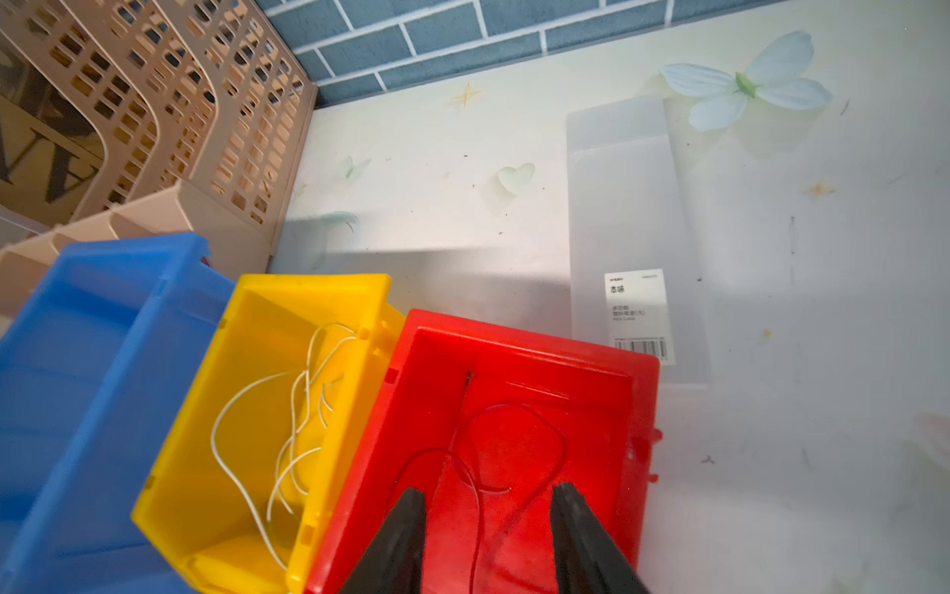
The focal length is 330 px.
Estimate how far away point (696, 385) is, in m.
0.174
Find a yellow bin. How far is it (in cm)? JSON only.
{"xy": [193, 514], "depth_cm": 19.9}
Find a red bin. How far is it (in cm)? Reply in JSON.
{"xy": [506, 413], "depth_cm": 21.7}
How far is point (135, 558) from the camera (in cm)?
18.3
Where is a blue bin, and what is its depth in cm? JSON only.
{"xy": [104, 345], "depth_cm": 27.0}
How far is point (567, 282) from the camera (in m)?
0.245
